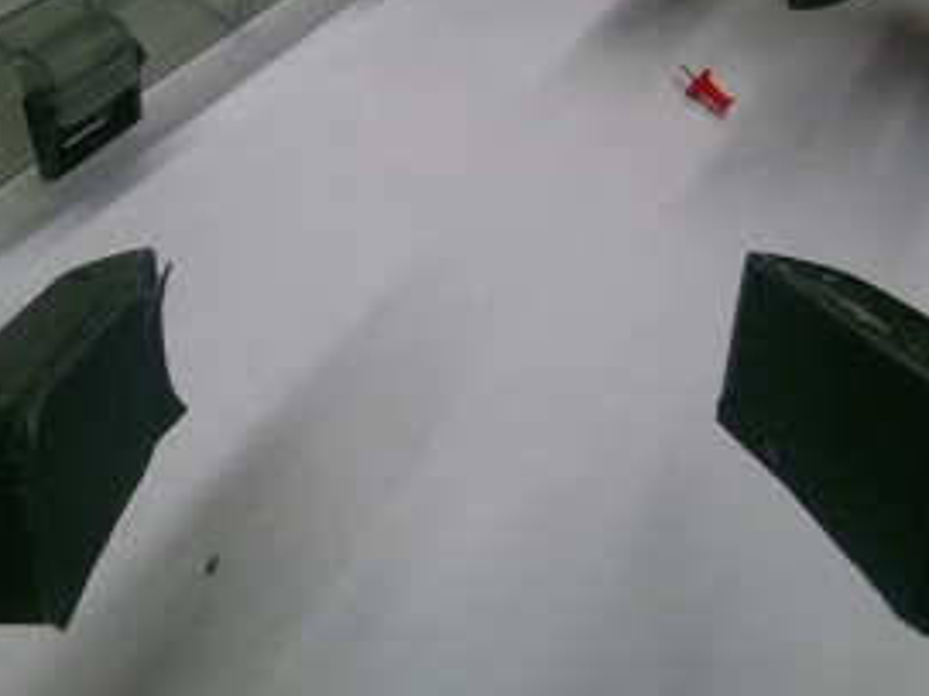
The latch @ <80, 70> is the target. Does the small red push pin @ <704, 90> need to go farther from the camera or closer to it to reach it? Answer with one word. closer
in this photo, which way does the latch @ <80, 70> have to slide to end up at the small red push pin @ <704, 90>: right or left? right
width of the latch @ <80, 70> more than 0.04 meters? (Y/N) N
